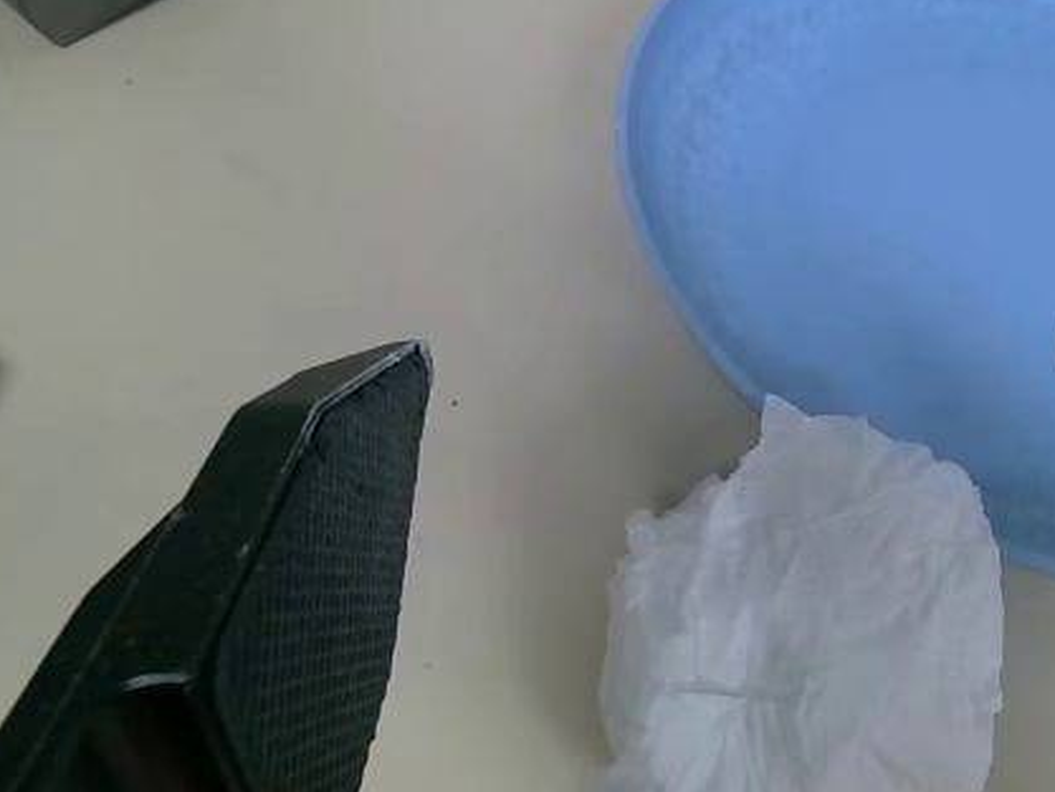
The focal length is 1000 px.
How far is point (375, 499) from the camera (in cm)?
8.4
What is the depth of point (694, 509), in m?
0.143
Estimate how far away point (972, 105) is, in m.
0.253
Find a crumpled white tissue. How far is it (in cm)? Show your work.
Location: (798, 676)
Edge pixels: (608, 645), (1001, 684)
Size in the image = √((1001 − 608)² + (684 − 645)²) = 395 px
Physical size ≈ 5.1 cm
Distance from the camera = focal length × physical size / size in the image = 1000 × 5.1 / 395 = 12.9 cm
